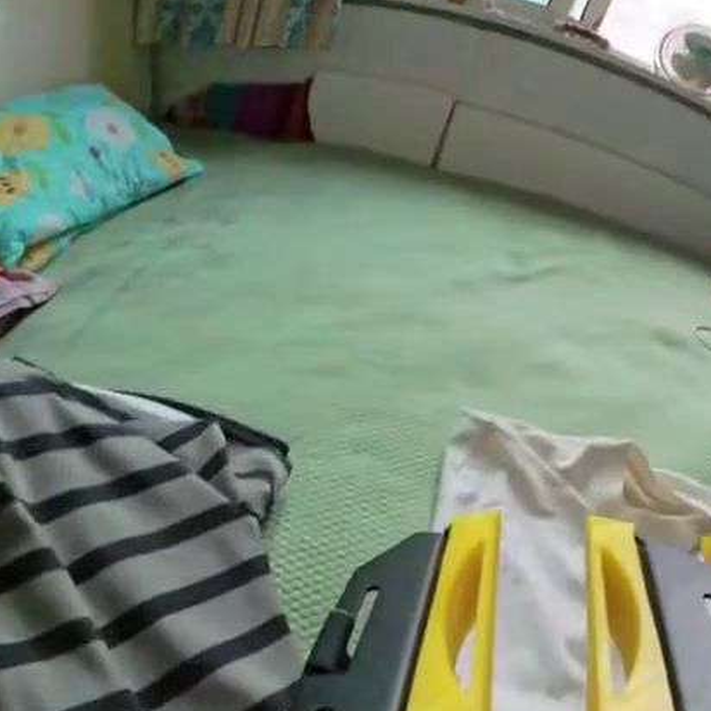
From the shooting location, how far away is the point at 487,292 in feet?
2.412

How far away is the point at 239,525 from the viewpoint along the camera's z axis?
0.289 metres

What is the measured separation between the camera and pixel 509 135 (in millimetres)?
1354

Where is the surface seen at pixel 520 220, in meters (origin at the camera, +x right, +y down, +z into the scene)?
(0.361, -0.338, 1.139)

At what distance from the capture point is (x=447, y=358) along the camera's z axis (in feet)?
1.813

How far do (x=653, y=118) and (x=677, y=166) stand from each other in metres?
0.169

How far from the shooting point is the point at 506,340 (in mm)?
612

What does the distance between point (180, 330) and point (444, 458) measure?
0.346 meters

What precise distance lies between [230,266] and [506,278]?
16.71 inches

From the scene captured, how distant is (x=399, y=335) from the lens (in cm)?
57.9

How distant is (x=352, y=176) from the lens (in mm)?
1189

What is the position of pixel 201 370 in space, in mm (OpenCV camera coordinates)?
(-155, 7, 508)

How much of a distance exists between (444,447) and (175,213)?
729 millimetres

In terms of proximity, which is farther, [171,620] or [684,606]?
[171,620]

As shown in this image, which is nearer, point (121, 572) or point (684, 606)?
point (684, 606)

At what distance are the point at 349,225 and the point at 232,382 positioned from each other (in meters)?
0.494

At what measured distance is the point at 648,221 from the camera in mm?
1368

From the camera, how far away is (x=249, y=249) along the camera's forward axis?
777mm

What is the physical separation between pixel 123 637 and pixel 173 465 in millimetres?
105

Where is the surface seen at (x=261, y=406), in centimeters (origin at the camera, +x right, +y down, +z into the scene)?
(-8.4, 4.1, 45.3)

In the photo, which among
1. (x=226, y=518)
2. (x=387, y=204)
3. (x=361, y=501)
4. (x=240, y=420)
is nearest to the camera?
(x=226, y=518)

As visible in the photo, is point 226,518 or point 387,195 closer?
point 226,518

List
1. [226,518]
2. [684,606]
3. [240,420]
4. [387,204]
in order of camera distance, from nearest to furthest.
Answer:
[684,606] < [226,518] < [240,420] < [387,204]
